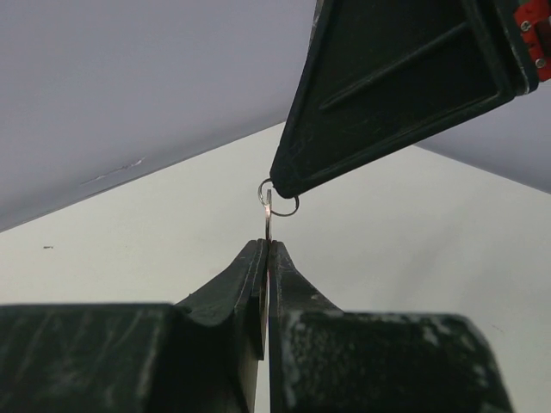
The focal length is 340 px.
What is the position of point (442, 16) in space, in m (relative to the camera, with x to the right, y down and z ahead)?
(0.047, -0.055, 0.095)

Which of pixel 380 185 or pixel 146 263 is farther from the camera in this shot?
pixel 380 185

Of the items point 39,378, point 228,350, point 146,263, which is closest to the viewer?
point 39,378

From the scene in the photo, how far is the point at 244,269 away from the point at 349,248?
1.035 feet

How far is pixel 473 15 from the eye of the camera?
0.288ft

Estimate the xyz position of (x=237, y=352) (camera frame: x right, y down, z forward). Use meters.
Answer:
(-0.008, 0.026, 0.061)

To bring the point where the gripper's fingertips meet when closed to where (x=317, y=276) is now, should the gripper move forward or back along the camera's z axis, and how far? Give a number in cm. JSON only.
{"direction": "forward", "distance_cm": 21.9}

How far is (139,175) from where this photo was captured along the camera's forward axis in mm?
537

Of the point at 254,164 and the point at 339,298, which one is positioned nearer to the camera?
the point at 339,298

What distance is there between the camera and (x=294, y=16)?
0.659 m

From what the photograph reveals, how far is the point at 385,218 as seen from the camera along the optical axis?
1.474 feet

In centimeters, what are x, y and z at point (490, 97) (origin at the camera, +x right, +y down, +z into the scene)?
(5.9, -3.1, 9.2)

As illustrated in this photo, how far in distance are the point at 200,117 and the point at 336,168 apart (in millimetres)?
541

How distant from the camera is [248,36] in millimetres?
606

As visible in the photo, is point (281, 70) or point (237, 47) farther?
point (281, 70)

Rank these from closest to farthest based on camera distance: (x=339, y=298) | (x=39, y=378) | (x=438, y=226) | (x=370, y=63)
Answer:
(x=39, y=378) < (x=370, y=63) < (x=339, y=298) < (x=438, y=226)

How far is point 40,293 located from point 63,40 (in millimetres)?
308

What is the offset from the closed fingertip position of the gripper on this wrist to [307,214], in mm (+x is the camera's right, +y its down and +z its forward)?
(43, -10, 308)

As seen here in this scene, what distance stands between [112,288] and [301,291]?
0.327 m

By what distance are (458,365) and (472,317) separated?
1.161 feet

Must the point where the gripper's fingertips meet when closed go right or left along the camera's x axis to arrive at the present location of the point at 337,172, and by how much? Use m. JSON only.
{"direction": "right", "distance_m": 0.025}

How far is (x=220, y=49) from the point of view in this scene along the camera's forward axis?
0.578m

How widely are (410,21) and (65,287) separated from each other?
392 mm

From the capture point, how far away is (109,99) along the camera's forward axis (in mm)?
486

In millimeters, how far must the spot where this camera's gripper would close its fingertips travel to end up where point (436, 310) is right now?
258

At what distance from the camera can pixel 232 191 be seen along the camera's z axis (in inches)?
19.72

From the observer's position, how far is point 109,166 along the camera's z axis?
20.89 inches
